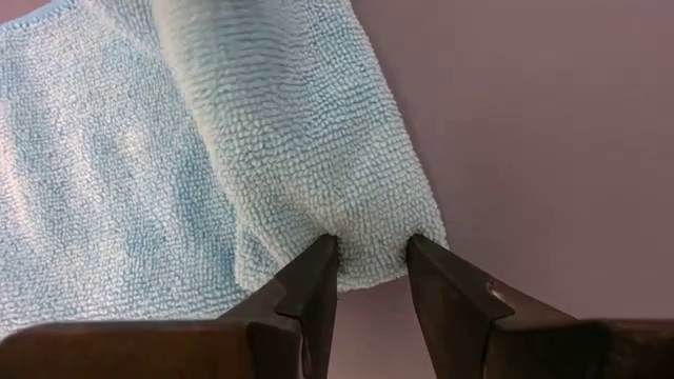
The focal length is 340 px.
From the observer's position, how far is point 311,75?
0.11 m

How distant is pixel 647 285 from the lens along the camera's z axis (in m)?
0.10

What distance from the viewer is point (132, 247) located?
0.437ft

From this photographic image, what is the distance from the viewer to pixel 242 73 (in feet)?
0.33

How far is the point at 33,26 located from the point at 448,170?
184mm

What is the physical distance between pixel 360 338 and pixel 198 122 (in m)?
0.09

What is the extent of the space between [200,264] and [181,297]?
15 millimetres

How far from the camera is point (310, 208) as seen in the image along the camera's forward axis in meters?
0.10

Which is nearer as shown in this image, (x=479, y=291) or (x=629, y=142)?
(x=479, y=291)

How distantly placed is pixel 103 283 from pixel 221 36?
10.7 centimetres

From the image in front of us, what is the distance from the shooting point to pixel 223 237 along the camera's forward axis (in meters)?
0.12

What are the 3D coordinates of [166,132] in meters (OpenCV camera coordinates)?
(-0.066, -0.023, 0.128)

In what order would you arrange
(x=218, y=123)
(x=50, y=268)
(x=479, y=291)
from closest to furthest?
(x=479, y=291), (x=218, y=123), (x=50, y=268)

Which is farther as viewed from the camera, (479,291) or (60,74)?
(60,74)

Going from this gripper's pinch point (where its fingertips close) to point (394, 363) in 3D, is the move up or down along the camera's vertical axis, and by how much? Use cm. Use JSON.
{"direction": "down", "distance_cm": 3.7}

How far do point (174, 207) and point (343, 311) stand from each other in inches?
2.89

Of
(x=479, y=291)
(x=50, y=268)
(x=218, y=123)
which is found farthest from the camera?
(x=50, y=268)

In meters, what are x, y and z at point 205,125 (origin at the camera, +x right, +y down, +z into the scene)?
(-0.040, -0.020, 0.102)

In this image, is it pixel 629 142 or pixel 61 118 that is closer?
pixel 629 142

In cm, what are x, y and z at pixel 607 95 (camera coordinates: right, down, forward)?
(8.3, -3.1, 10.5)

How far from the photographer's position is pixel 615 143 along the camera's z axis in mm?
103

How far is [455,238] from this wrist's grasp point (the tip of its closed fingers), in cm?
2.8

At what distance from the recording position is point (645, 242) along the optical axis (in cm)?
10.0

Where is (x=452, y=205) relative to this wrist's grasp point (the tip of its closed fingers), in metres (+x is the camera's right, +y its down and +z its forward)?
(0.026, -0.015, 0.001)

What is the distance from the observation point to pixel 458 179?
11.1cm

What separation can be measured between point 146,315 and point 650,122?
18.3 centimetres

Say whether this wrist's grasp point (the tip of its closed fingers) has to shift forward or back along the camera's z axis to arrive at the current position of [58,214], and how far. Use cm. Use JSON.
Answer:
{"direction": "forward", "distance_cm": 3.1}
